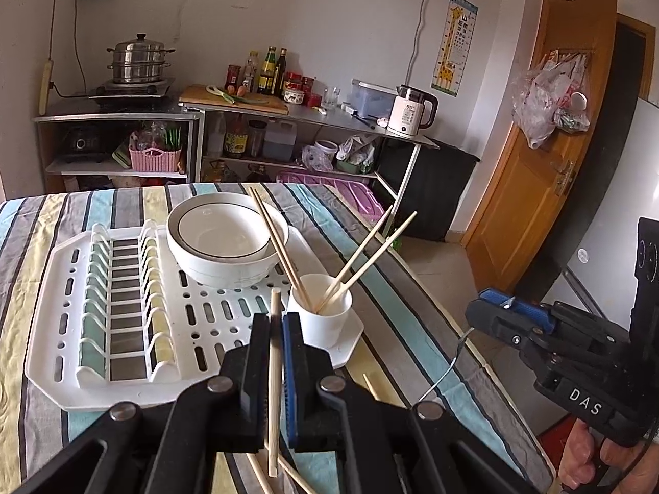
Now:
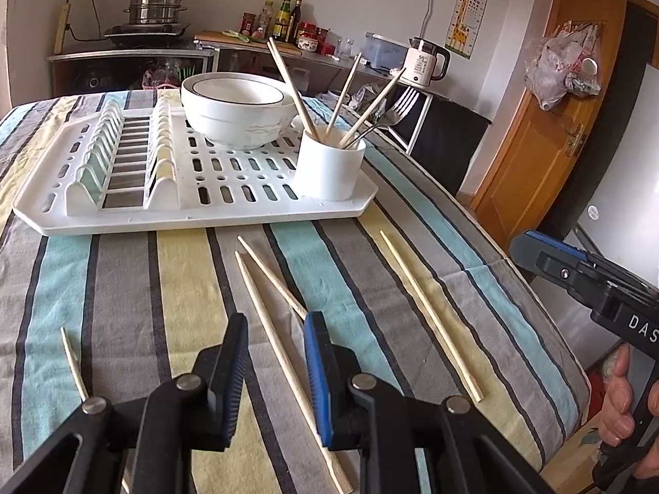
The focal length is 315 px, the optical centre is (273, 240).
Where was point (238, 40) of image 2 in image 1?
[223, 100]
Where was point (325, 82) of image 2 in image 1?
[312, 133]
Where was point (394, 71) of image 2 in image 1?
[381, 121]
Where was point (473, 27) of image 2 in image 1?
[459, 63]
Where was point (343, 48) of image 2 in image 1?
[329, 98]
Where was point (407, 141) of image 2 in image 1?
[396, 190]
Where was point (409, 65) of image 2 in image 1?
[396, 115]
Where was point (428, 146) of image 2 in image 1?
[417, 190]
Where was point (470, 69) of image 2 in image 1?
[457, 106]
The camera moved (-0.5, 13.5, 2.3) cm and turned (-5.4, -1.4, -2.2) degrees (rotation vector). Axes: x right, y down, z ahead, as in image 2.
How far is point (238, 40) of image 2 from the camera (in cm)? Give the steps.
Match in image 1: (223, 100)
Lens distortion: too large to triangulate
Depth ≈ 108.3 cm
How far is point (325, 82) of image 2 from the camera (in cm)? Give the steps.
Match in image 1: (312, 133)
Lens distortion: too large to triangulate
Depth ≈ 158.5 cm
